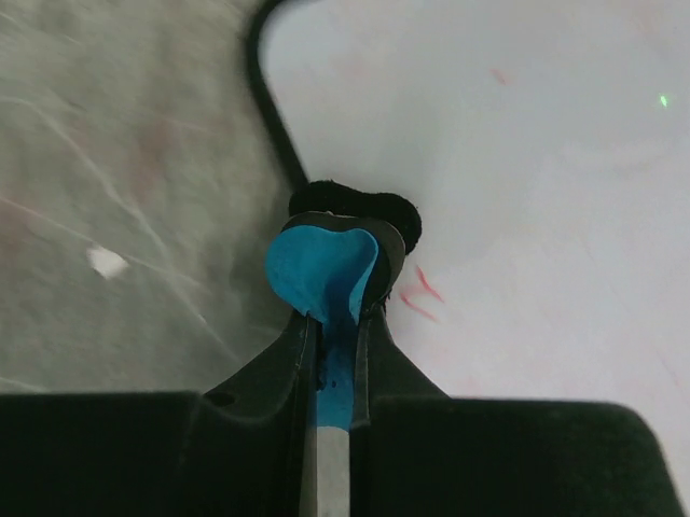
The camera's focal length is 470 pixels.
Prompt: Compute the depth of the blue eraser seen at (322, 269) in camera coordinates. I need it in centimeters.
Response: 12.2 cm

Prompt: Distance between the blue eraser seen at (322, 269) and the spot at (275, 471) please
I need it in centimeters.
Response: 6.2 cm

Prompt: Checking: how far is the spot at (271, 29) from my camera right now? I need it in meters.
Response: 0.129 m

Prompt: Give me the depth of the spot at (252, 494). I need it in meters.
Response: 0.061 m

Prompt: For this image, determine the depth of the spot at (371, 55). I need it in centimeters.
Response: 14.0 cm

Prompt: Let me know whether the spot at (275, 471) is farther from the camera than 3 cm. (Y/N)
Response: Y

